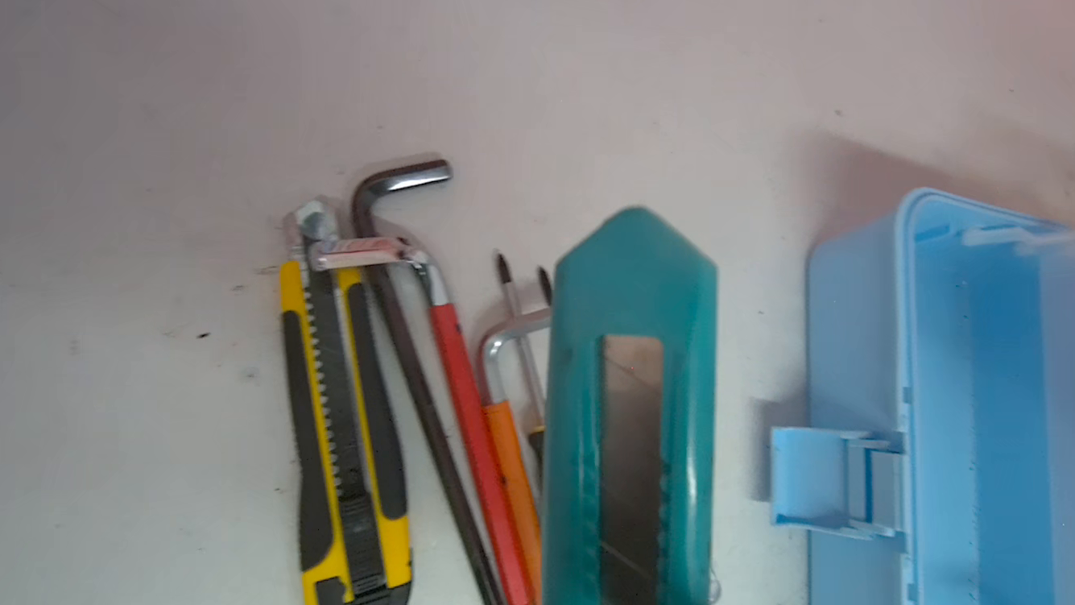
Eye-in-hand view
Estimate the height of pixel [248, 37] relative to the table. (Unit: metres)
0.000 meters.
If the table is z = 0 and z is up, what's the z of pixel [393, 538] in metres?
0.017 meters.
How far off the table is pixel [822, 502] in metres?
0.024 meters.
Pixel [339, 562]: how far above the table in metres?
0.017 meters.
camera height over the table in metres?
0.248 meters.
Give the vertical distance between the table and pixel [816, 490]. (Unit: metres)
0.020 meters.
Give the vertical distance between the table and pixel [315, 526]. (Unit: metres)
0.016 meters.
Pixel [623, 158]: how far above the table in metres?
0.000 meters.
